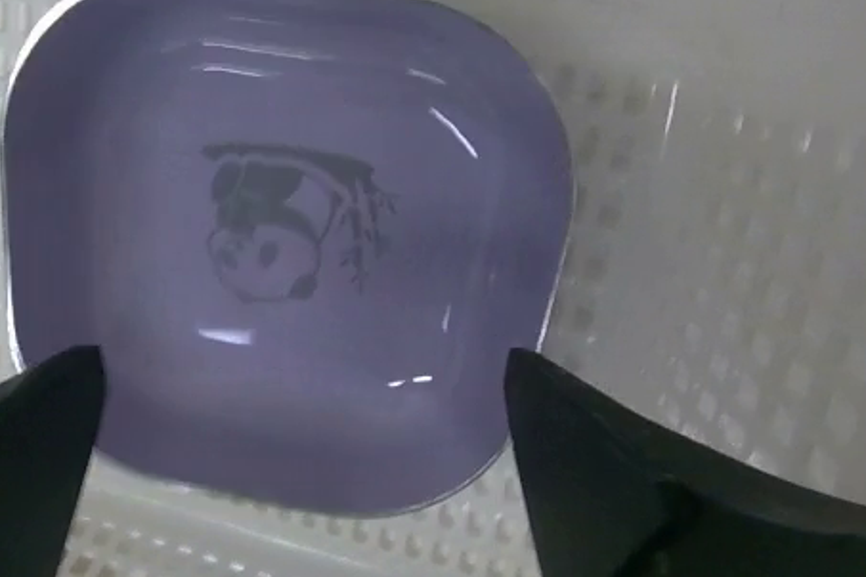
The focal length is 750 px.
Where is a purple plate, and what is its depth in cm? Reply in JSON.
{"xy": [285, 193], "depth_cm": 22.2}
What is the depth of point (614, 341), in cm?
21.6
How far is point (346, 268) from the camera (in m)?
0.22
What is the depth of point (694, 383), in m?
0.22
